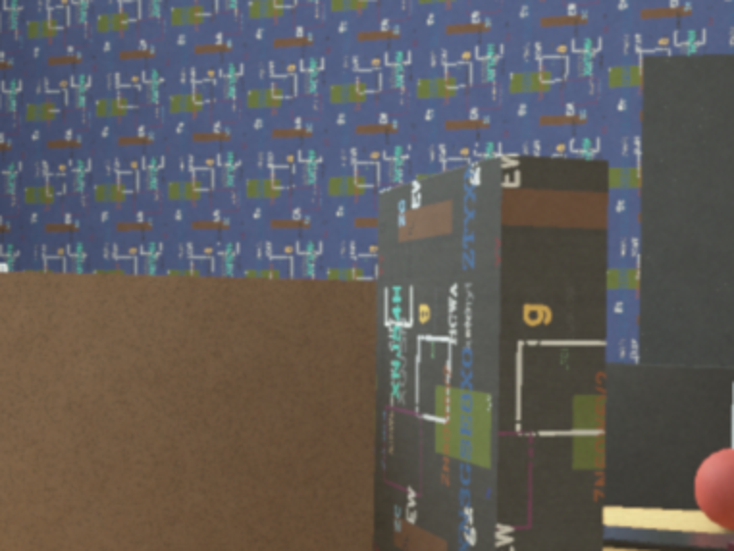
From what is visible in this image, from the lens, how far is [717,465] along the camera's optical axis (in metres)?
1.123

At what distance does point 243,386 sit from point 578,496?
0.923 feet

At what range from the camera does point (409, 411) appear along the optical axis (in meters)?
0.712

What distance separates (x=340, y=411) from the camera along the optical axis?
0.830 meters

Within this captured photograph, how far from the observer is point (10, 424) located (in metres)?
0.757

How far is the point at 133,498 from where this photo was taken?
782 mm

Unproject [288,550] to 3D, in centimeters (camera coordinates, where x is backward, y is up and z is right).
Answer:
(-81.5, -18.6, -5.4)

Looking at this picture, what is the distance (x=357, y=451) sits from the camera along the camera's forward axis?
2.736 ft

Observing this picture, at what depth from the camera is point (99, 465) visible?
2.543ft

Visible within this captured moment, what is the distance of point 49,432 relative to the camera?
2.510 ft

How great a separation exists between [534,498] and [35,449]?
337 mm

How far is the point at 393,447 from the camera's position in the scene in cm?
73.7

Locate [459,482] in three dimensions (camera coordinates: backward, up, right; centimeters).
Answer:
(-63.5, -10.9, 4.8)

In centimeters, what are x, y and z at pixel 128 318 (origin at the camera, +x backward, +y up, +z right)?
(-78.4, -2.9, -15.5)
